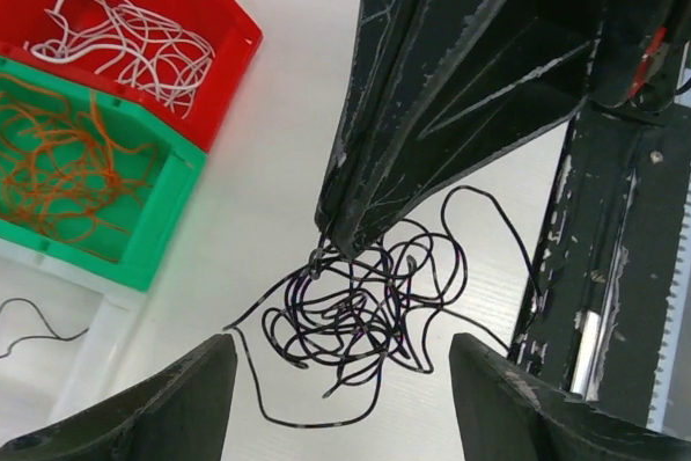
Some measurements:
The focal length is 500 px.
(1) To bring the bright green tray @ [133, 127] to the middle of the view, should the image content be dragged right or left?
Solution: right
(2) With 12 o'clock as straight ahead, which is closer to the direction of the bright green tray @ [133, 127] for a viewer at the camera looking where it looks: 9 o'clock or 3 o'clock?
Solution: 9 o'clock
